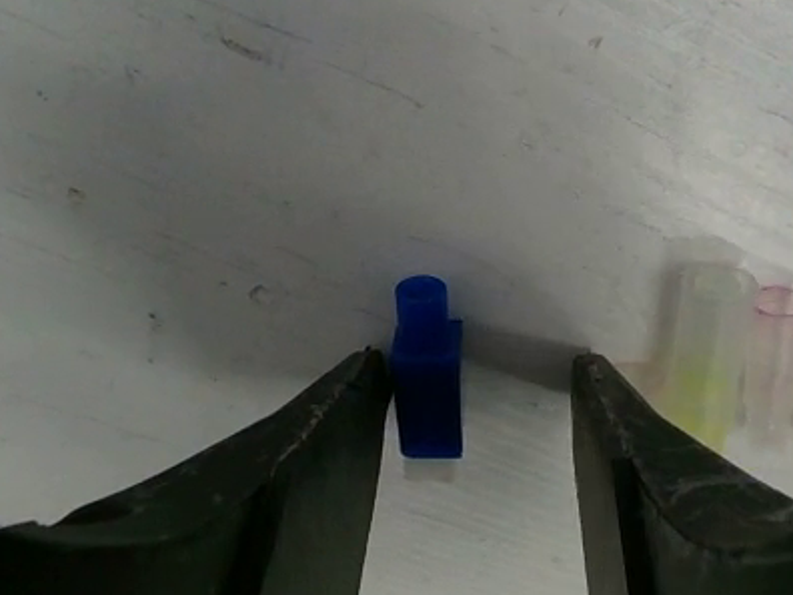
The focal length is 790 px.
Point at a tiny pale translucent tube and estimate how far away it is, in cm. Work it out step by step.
Location: (699, 395)
Opposite edges: (665, 348), (742, 360)
Size in pixels = √((742 − 665)² + (360 − 348)²) = 78 px
Real size ≈ 1.5 cm
Distance = focal length × real size / size in pixels = 790 × 1.5 / 78 = 15.2 cm
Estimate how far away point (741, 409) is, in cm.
15.5
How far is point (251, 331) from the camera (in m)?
0.15
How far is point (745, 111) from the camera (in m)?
0.12
